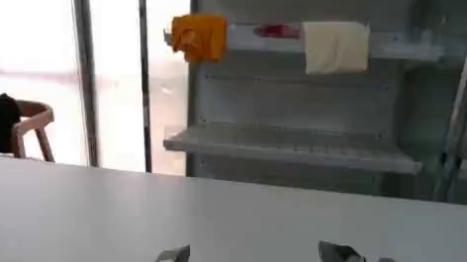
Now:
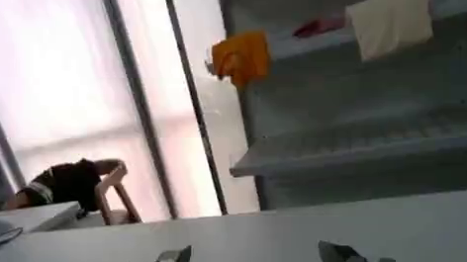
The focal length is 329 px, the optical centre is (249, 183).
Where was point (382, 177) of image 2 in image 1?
[301, 183]
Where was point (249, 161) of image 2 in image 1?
[185, 138]
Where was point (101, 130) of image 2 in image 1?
[33, 68]
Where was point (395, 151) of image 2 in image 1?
[315, 160]
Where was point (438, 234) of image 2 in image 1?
[321, 219]
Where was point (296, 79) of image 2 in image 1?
[246, 74]
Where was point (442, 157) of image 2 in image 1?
[353, 177]
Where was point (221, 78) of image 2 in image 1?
[175, 51]
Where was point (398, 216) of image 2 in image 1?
[296, 201]
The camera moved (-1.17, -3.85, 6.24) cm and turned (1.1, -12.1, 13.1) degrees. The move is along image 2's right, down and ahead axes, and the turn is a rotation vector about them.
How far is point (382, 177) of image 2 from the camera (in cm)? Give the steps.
Match in image 1: (301, 183)
Lens distortion: small
With the camera's turn undone = (301, 183) rotated by (-1.1, 12.1, -13.1) degrees = (374, 169)
Disparity in x = 374 - 382 = -8 px, too small to triangulate
Estimated depth ≈ 139.0 cm
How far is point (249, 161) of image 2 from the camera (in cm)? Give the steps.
Match in image 1: (185, 138)
Lens distortion: small
With the camera's turn undone = (185, 138) rotated by (-1.1, 12.1, -13.1) degrees = (247, 153)
Disparity in y = 153 - 161 = -8 px, too small to triangulate
Estimated depth ≈ 121.8 cm
